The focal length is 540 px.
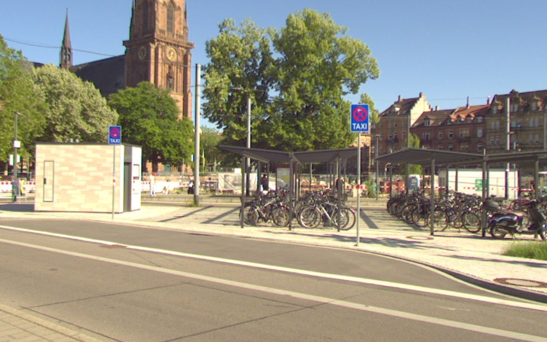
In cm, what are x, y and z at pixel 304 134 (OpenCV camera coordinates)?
(331, -373, 5724)

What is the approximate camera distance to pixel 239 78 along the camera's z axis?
61636 millimetres

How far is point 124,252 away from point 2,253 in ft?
7.64

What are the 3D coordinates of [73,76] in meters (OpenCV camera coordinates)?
(-27.65, -12.62, 72.95)

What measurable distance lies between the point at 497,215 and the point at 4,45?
209 feet

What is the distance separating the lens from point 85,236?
1430cm

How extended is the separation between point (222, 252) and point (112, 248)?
263 cm

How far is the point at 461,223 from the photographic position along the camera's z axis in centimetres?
1709

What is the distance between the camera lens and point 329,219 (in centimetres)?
1717

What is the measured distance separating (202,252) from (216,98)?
49284 millimetres

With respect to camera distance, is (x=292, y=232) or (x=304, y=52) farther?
(x=304, y=52)

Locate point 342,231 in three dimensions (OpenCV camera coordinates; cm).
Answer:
(216, 183, 1693)

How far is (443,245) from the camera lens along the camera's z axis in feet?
46.4

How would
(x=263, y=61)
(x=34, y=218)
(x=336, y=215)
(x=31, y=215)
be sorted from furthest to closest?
(x=263, y=61)
(x=31, y=215)
(x=34, y=218)
(x=336, y=215)

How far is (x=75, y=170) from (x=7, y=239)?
29.9 feet

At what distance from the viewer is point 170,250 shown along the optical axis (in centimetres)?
1167

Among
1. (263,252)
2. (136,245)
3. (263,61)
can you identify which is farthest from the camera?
(263,61)

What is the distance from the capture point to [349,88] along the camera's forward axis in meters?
60.8

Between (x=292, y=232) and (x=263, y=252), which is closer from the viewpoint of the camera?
(x=263, y=252)

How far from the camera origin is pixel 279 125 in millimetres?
60192

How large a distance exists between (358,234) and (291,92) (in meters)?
42.4

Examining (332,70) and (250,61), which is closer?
(332,70)

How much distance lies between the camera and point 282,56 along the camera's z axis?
65.7m
